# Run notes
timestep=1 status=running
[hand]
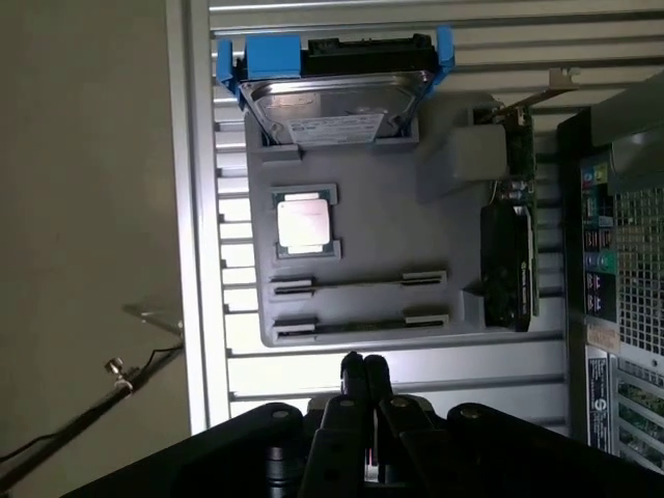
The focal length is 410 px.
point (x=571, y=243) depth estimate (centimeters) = 34.5
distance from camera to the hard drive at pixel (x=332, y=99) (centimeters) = 22.2
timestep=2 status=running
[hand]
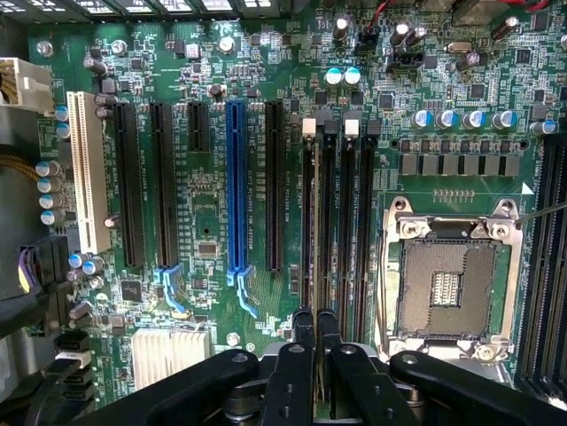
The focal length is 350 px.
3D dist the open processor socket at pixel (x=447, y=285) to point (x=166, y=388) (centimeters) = 16.1
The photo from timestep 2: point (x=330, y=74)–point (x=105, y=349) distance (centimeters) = 20.8
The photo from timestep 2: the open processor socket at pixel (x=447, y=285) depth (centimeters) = 19.2
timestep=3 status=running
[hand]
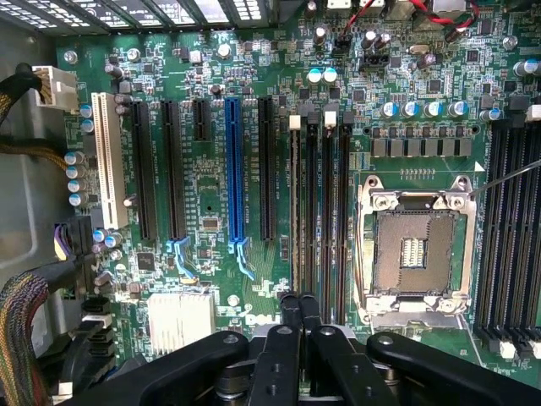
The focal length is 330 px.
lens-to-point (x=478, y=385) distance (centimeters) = 7.8
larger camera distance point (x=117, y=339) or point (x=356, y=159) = point (x=117, y=339)
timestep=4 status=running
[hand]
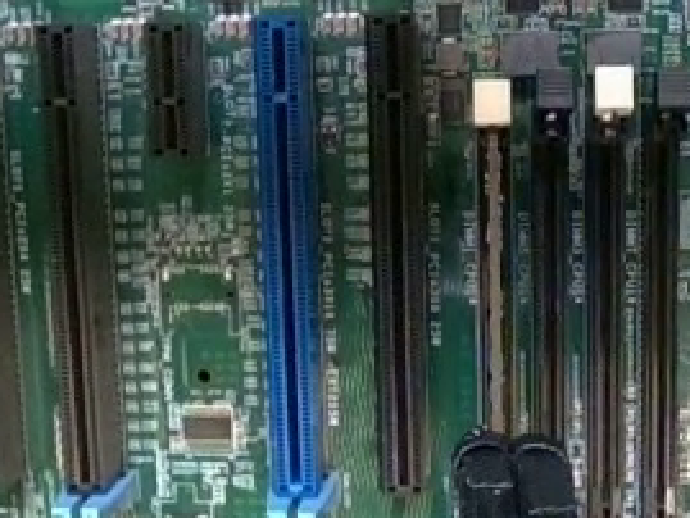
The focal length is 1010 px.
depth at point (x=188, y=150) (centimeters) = 18.8
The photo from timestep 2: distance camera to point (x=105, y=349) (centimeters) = 21.6
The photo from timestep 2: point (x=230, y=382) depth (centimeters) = 9.4
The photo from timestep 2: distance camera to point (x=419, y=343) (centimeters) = 19.8
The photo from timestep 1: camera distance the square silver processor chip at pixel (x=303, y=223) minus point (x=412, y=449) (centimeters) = 25.2
